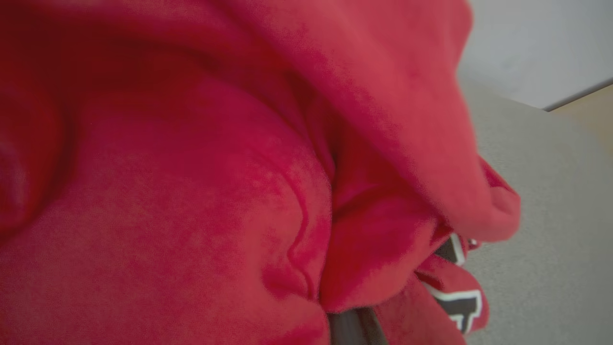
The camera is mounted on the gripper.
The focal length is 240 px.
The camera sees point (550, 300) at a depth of 17 centimeters.
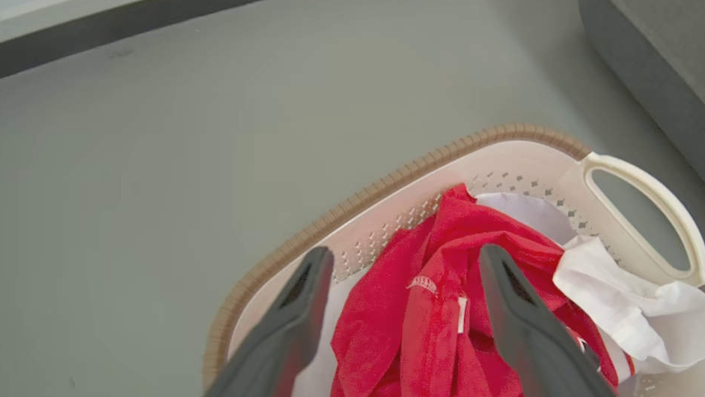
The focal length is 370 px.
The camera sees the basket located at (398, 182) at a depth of 26 centimeters.
